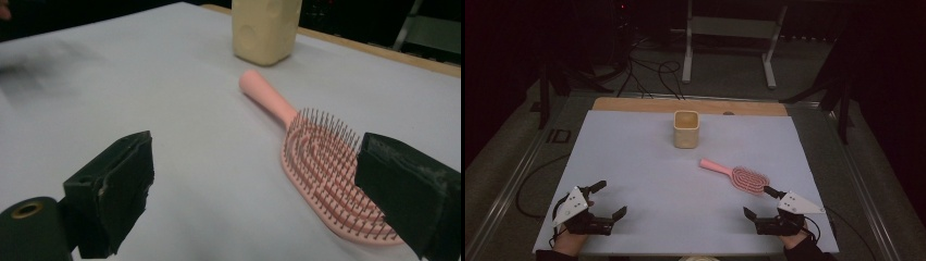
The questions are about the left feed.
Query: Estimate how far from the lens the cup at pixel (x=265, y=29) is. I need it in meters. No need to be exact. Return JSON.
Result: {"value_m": 0.32}
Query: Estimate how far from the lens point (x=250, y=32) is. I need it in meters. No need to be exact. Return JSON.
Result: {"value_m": 0.33}
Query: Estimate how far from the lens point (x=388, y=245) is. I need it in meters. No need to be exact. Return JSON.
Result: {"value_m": 0.16}
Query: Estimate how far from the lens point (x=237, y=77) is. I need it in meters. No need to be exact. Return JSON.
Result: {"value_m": 0.34}
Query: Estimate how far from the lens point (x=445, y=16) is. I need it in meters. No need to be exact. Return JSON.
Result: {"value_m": 1.27}
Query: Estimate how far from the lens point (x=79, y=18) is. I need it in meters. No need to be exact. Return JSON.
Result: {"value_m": 0.58}
